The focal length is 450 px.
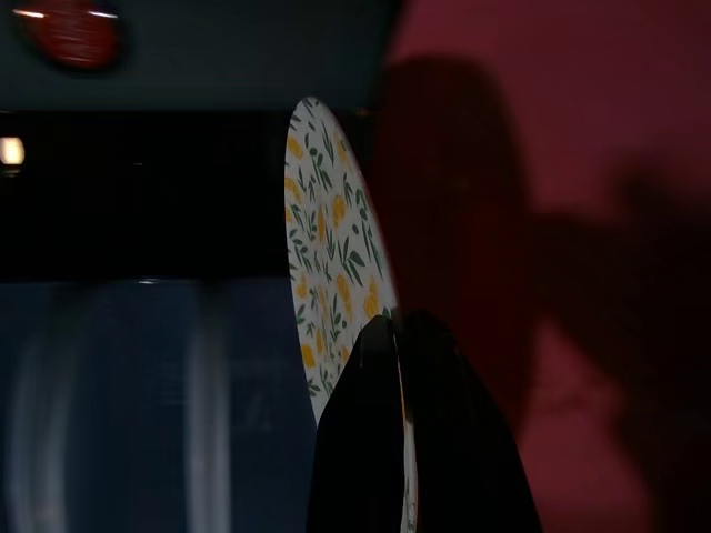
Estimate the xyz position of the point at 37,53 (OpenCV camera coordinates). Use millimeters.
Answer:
(-155, -102, 216)

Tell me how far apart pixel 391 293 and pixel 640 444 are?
6.4 cm

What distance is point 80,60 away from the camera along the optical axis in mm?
221

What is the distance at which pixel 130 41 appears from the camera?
0.720 ft

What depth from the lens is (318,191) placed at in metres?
0.169

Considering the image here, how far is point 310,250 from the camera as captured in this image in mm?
194

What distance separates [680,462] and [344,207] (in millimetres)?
106

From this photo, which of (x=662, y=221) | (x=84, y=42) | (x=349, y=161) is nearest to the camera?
(x=662, y=221)

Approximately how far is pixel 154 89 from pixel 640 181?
236 millimetres

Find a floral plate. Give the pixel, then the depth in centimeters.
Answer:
(328, 267), 17.5 centimeters

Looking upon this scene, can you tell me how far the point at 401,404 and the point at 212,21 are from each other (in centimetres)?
21.9

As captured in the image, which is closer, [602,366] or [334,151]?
[602,366]

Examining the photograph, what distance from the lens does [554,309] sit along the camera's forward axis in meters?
0.120

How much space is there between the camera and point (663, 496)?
3.75 inches

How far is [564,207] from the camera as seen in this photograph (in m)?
0.118

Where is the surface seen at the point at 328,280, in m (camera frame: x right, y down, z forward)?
(-0.012, 0.006, 0.178)

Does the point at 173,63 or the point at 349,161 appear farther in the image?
the point at 173,63

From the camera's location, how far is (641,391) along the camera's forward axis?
98mm
